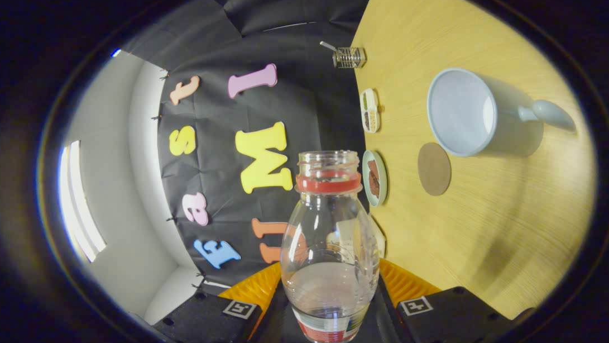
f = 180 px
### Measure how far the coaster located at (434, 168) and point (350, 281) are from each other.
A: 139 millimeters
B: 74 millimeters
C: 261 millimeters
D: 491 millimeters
C

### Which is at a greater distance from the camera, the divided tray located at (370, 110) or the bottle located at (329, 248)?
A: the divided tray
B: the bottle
A

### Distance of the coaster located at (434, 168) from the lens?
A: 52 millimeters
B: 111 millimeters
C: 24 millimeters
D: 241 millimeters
D

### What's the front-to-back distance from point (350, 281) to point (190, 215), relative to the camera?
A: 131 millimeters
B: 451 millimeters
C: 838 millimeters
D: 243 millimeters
C

